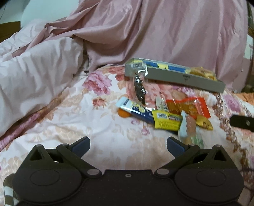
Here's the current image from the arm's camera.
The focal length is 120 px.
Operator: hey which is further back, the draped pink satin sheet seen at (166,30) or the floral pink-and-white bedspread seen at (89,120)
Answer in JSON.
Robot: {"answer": "draped pink satin sheet"}
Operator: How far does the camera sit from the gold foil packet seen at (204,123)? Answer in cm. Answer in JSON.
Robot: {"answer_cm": 26.9}
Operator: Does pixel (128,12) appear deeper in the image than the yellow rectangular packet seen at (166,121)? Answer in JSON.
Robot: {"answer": true}
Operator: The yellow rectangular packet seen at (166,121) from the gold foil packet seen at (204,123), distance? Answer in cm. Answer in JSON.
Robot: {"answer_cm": 11.9}
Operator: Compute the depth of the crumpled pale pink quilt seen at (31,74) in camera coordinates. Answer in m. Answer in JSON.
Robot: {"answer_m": 0.201}
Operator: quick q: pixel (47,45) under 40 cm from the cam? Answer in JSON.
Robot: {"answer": true}
